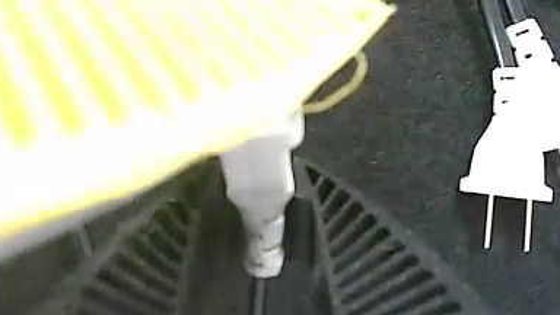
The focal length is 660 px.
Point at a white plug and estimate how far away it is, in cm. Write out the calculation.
Pixel: (263, 232)
Edge pixels: (226, 185), (292, 196)
Size in pixels = √((292 − 226)² + (196 − 185)²) = 67 px
Actual size ≈ 1.1 cm
Distance = focal length × actual size ÷ size in pixels = 660 × 1.1 ÷ 67 = 10.8 cm
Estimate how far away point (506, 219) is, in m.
0.194
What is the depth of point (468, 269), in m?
0.189
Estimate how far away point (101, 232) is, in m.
0.167
